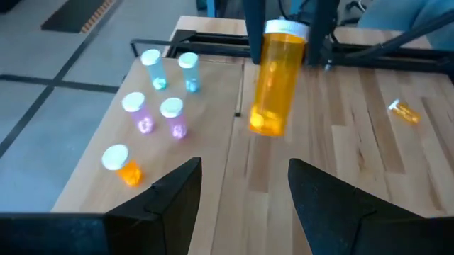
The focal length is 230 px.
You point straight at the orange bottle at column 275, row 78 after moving 16 millimetres to the right and 38 millimetres up.
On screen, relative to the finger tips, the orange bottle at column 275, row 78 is higher.
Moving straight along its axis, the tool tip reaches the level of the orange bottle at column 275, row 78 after 35 millimetres.
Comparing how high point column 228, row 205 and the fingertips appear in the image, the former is lower.
